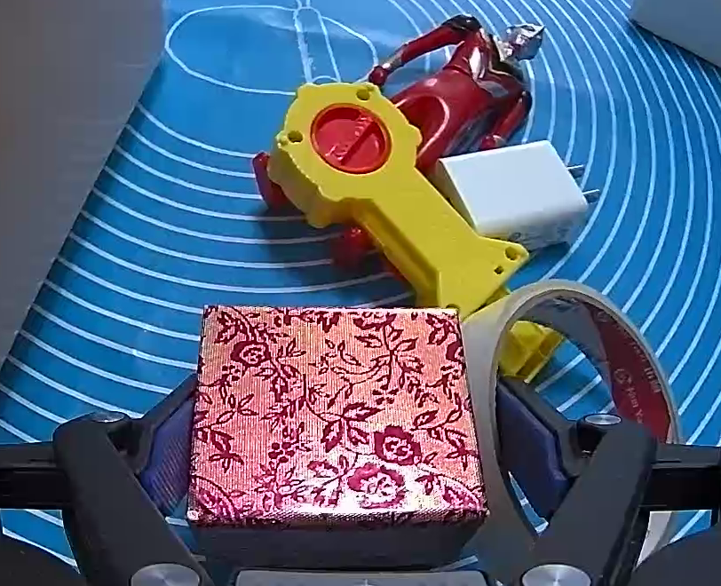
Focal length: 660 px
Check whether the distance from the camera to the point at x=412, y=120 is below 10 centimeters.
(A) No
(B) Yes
A
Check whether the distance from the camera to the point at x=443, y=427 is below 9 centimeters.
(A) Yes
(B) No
B
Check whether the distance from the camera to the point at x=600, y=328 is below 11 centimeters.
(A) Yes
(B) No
B
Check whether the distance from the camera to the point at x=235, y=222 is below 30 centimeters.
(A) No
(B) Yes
B
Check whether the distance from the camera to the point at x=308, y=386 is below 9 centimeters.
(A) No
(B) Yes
A
